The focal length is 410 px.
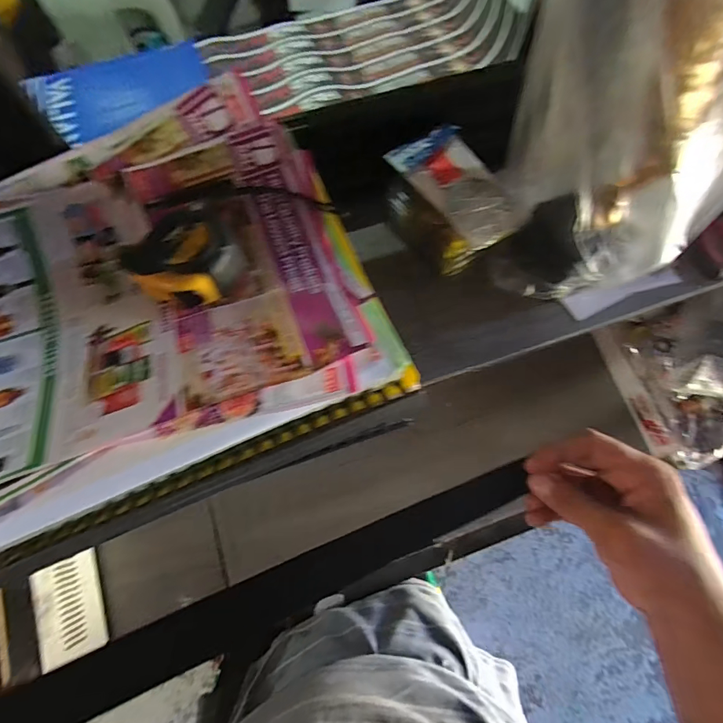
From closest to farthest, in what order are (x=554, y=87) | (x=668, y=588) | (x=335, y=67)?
1. (x=668, y=588)
2. (x=554, y=87)
3. (x=335, y=67)

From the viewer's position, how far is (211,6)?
1.22 metres

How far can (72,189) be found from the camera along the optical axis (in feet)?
1.00

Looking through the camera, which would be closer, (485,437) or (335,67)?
(335,67)

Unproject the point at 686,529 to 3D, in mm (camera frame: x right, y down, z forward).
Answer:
(206, 107, 261)

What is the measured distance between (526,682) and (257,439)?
1.46 meters

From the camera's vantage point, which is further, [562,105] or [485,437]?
[485,437]

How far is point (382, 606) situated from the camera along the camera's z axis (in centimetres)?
53.6

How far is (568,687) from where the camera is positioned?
1231mm

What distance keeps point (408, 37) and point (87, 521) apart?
1.968 ft

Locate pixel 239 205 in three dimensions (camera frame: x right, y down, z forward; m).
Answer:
(-0.092, -0.117, 0.310)

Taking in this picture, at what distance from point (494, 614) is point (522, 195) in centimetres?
135.7

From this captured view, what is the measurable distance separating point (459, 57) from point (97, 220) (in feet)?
1.44

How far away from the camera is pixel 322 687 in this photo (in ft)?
1.14

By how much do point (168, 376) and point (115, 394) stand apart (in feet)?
0.11

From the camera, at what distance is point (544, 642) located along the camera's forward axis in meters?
1.26

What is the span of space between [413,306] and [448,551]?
16.06 inches

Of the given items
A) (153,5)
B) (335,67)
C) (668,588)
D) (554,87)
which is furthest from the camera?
(153,5)

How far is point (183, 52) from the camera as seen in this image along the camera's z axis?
1.610ft

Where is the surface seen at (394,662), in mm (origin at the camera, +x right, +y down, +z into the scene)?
(31, 280, 383)

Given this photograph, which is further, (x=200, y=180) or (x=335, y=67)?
(x=335, y=67)

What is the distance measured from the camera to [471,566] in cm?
133.3

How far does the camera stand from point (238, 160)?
1.030 ft
